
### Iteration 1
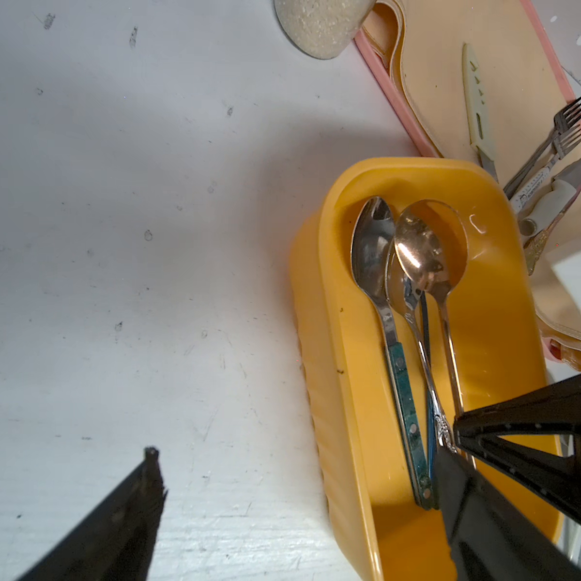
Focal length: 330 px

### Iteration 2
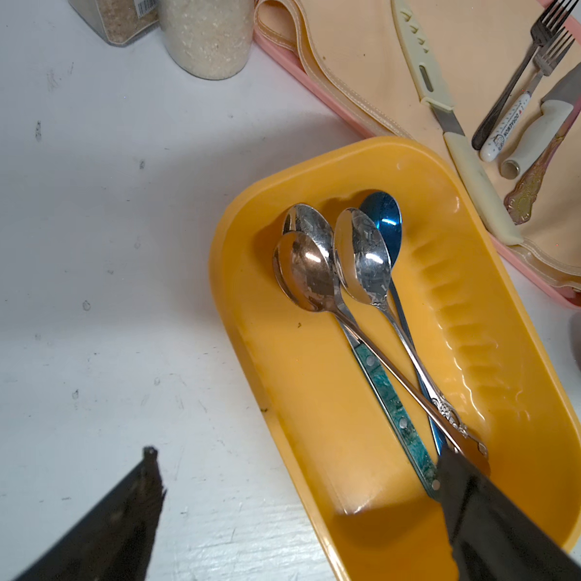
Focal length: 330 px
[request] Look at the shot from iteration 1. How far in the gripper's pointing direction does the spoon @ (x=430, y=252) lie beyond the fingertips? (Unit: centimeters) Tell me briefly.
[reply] I'd say 15.1 cm.
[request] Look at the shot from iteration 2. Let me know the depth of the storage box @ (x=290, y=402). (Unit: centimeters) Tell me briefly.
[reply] Depth: 21.7 cm.
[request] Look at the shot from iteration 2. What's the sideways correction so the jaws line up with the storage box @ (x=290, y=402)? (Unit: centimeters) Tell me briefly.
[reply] Around 0.6 cm left.
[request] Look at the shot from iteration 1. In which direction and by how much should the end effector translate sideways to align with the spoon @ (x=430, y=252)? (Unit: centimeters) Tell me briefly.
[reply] My estimate is 9.3 cm right.
